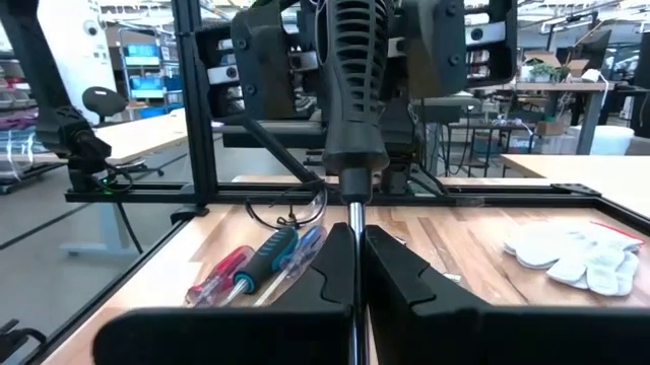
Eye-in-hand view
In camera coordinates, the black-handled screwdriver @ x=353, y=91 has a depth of 10.8cm.
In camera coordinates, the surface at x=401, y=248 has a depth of 8.4cm.
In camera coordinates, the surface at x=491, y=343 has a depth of 3.7cm.
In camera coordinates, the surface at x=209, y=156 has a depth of 60.3cm.
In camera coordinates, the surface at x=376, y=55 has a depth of 11.3cm.
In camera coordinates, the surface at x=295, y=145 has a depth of 94.9cm.
